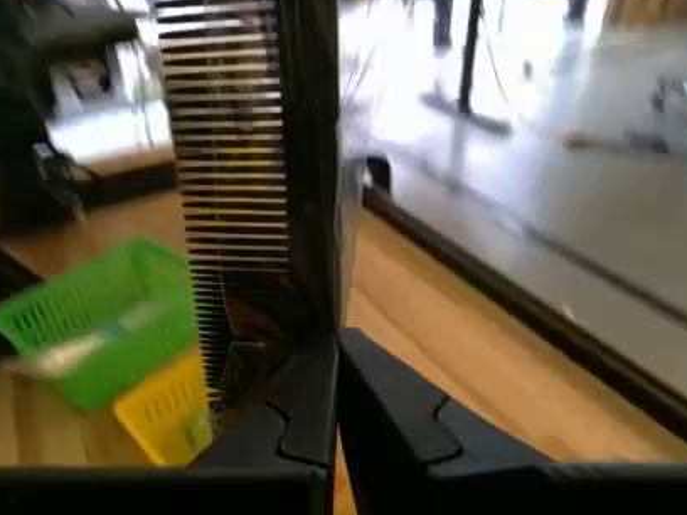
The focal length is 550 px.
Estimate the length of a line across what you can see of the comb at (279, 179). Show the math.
Real size: about 3.0 cm
Edge pixels: (181, 189), (341, 173)
Size in pixels = sqrt((341 - 181)^2 + (189 - 173)^2) = 161 px
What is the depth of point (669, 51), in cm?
375.9
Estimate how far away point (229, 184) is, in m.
0.101
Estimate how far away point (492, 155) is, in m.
2.690
